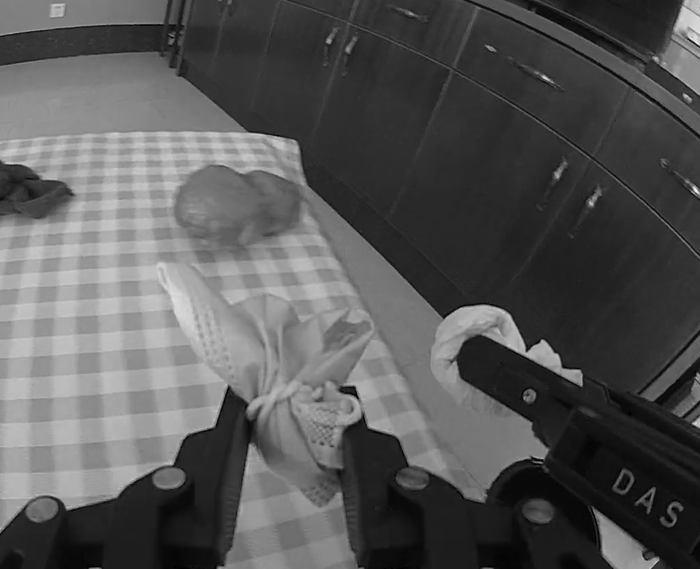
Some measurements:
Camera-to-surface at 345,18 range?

40.8 inches

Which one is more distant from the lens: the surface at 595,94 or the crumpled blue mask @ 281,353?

the surface at 595,94

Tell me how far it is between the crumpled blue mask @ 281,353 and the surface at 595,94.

32.9 inches

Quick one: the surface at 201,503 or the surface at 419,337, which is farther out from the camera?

the surface at 419,337

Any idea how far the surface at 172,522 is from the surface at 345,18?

49.7 inches

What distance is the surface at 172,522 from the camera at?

2.5 inches

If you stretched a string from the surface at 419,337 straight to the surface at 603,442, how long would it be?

37.2 inches

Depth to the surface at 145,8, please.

73.8 inches

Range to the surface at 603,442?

3.0 inches

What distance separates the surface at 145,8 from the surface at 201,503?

106.8 inches

